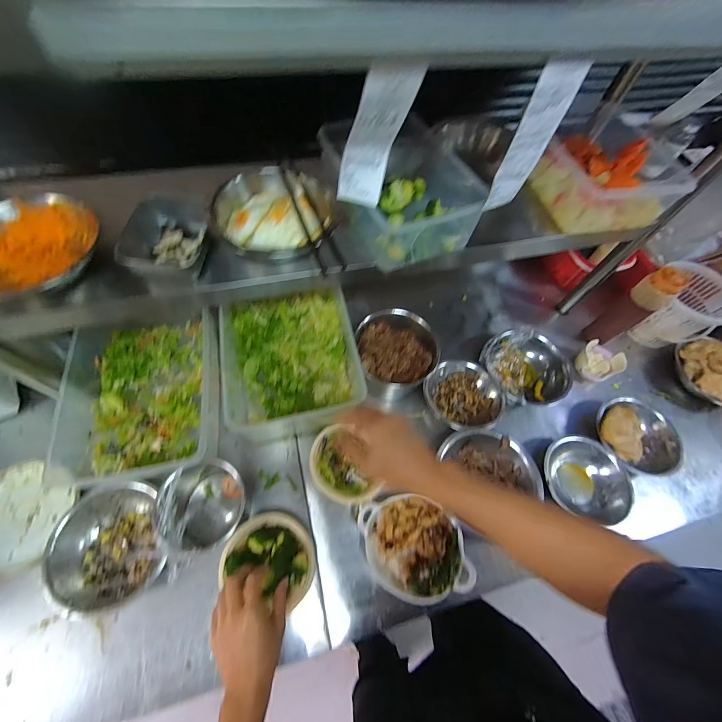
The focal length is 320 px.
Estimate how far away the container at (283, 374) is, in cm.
66.5
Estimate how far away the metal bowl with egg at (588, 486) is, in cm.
63.0
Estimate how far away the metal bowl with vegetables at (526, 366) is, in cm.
73.1
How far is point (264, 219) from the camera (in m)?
0.443
